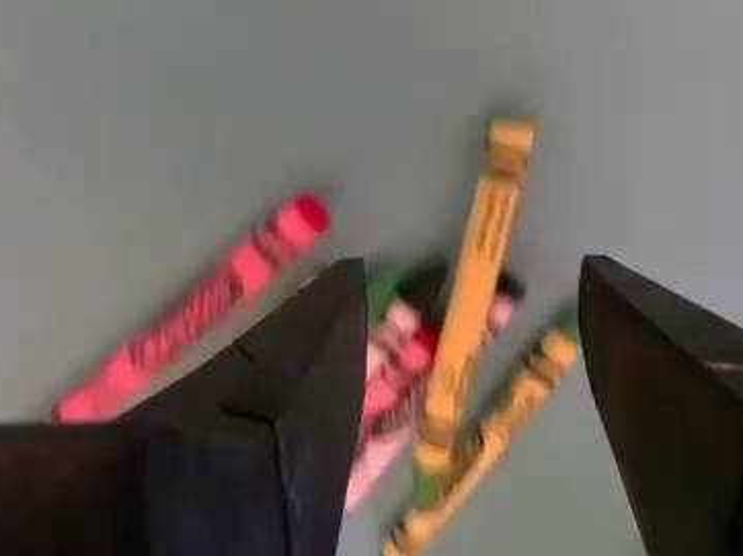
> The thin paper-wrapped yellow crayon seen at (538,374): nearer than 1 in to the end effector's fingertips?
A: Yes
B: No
B
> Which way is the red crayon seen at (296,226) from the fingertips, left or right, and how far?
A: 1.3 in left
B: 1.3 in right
A
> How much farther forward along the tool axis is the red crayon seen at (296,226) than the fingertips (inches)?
0.9 in
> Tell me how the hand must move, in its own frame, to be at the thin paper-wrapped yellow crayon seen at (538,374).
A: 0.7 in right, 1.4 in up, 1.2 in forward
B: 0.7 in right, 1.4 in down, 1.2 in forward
B
